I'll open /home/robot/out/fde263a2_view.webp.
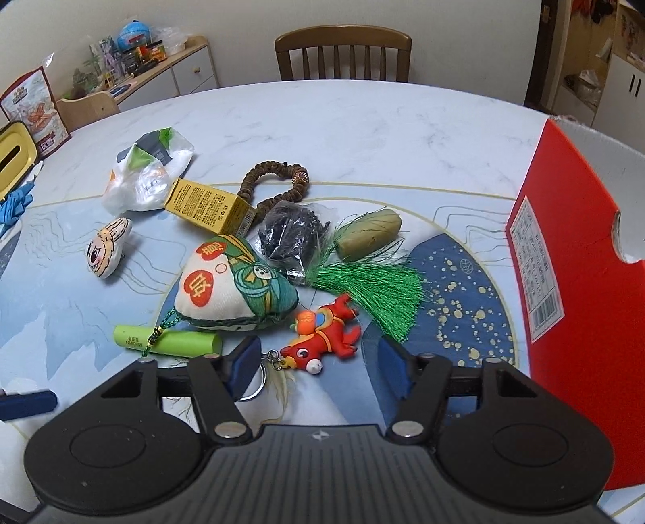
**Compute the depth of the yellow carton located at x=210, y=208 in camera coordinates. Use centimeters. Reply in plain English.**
Estimated at 20.9 cm.

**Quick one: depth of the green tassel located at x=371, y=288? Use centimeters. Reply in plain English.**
About 18.9 cm from the camera.

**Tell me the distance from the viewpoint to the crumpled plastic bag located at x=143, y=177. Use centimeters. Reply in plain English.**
Roughly 24.9 cm.

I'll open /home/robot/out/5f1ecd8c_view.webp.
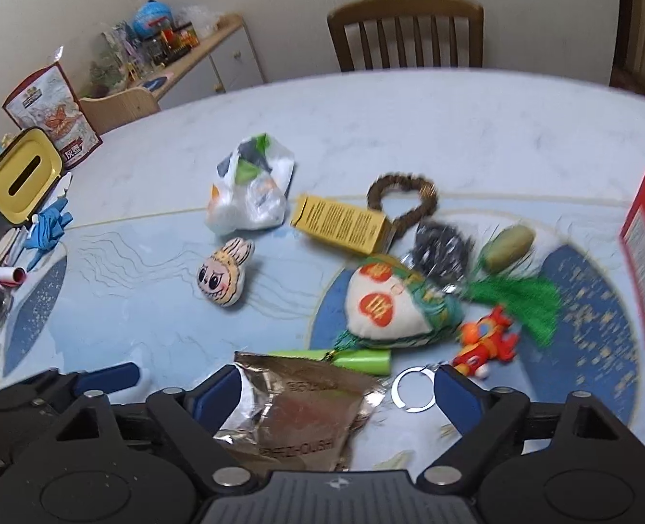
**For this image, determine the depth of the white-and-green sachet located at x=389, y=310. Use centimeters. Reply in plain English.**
Around 20.7 cm.

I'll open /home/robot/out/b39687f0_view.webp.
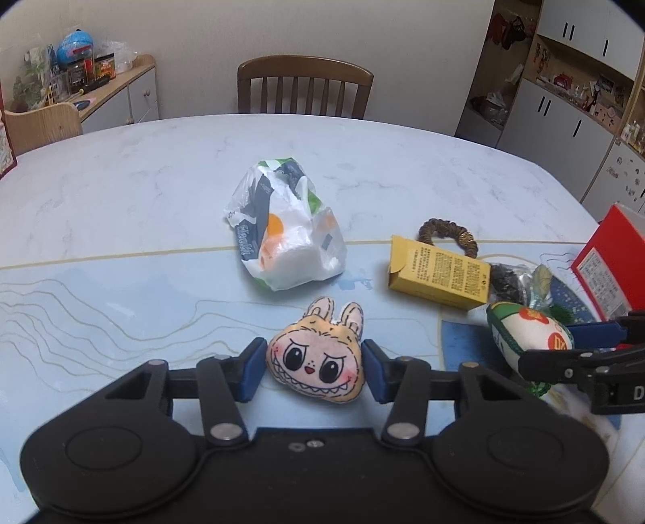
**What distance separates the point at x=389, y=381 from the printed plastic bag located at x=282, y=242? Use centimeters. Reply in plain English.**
Roughly 10.4 cm.

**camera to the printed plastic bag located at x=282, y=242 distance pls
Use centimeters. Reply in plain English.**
Estimated at 17.6 cm.

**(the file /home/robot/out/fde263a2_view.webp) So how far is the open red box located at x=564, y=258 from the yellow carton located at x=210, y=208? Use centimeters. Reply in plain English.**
Estimated: 23.6 cm.

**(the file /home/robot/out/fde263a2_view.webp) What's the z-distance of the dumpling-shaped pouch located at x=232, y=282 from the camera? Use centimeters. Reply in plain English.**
Around 15.9 cm.

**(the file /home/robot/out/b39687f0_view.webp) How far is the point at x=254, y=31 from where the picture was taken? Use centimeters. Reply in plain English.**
That's 74.7 cm.

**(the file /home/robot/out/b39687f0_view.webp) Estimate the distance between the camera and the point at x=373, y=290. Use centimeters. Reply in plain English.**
21.7 cm from the camera.

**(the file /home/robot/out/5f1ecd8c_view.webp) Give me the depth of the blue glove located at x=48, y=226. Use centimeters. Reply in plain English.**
Roughly 43.0 cm from the viewpoint.

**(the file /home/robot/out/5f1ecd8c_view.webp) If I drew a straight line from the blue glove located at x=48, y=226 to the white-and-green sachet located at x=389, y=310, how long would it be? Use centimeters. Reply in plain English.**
approx 51.7 cm

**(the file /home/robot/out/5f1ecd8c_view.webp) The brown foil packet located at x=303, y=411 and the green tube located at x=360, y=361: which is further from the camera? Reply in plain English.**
The green tube, it's more distant.

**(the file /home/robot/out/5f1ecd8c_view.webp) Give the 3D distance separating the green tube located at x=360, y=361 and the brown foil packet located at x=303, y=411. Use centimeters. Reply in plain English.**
They're about 5.7 cm apart.

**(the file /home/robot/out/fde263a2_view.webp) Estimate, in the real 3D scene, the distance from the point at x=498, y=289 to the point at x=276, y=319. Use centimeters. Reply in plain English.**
Looks like 15.3 cm.

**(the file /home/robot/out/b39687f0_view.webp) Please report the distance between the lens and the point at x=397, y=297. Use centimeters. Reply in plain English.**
Close to 21.6 cm.

